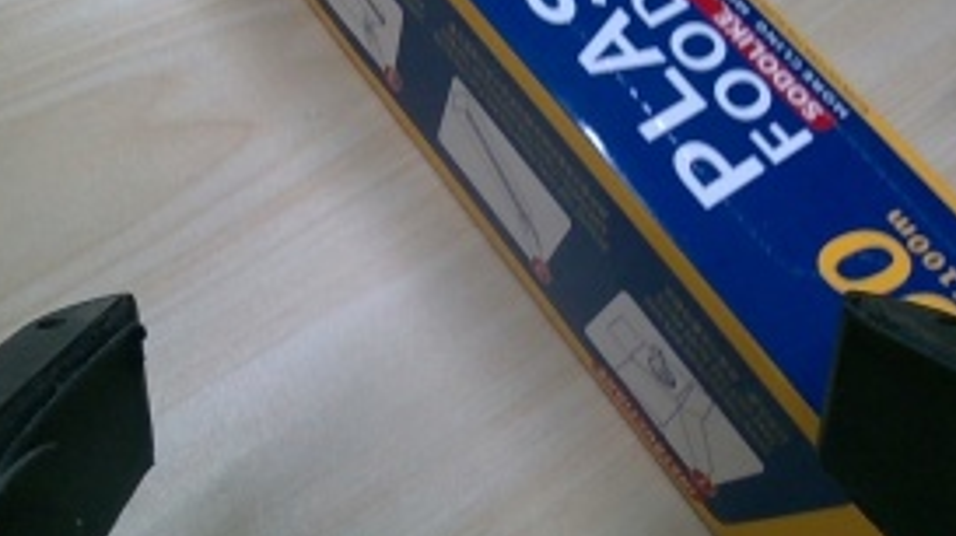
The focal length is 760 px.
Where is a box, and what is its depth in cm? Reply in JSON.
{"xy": [681, 180], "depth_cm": 11.9}
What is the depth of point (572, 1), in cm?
12.8
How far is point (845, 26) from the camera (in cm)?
21.5
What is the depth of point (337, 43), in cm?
18.4
